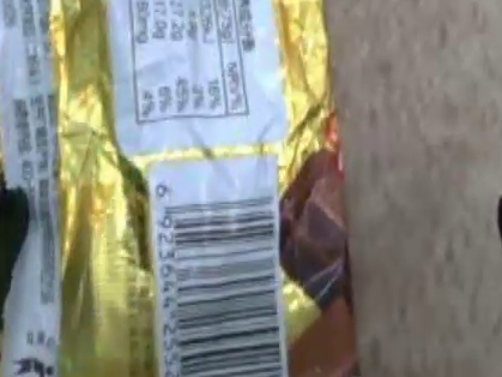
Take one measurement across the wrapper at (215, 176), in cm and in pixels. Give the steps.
Real size: about 7.4 cm
Opposite edges: (5, 178), (342, 175)
Apparent size = sqrt((342 - 5)^2 + (178 - 175)^2) = 337 px
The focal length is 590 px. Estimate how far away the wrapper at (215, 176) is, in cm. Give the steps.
Distance from the camera = focal length * real size / apparent size = 590 * 7.4 / 337 = 13.0 cm
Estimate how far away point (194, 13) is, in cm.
12.7
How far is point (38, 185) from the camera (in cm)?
12.2
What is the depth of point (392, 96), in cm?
14.5
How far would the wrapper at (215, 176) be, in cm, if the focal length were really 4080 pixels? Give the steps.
Distance from the camera = focal length * real size / apparent size = 4080 * 7.4 / 337 = 89.6 cm
